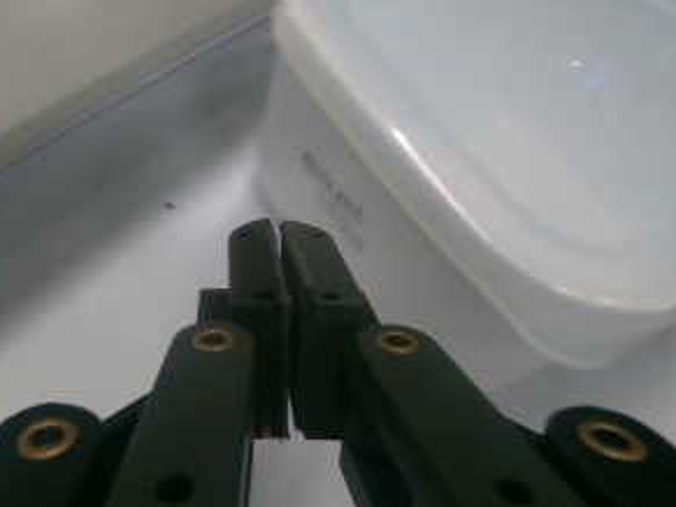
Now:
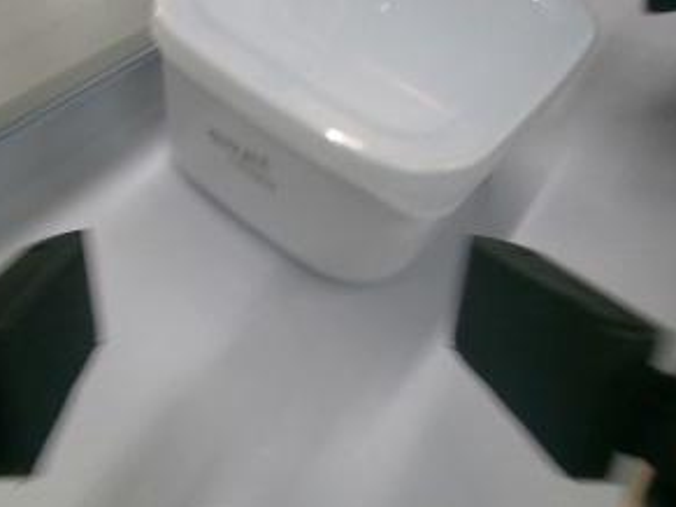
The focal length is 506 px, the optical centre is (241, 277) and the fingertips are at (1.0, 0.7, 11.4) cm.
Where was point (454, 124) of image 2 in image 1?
[620, 248]
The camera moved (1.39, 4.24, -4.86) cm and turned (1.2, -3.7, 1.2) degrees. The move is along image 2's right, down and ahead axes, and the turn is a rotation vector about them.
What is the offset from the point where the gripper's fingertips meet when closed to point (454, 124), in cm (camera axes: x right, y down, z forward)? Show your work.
Match in image 1: (620, 248)
Lens distortion: small
Corrected for the turn = (620, 248) rotated by (-1.2, 3.7, -1.2) degrees = (673, 249)
Parallax in x = 673 - 454 = 219 px
Pixels from centre = 673 - 241 = 432 px
Depth = (focal length * move right - pixels from centre * move ahead) / parallax = (506 * 1.39 - 432 * (-4.86)) / 219 = (703.34 - (-2099.52)) / 219 = 2802.86 / 219 = 12.8 cm
Right of the camera = (x - centre x) * depth / focal length = (454 - 241) * 12.8 / 506 = 5.4 cm
Down from the camera = (y - centre y) * depth / focal length = (124 - 277) * 12.8 / 506 = -3.9 cm
Offset = (right, down, depth) - fingertips = (5.4, -3.9, 12.8) - (1.0, 0.7, 11.4) = (4.4, -4.6, 1.4) cm
Is that point where the fingertips would close? no
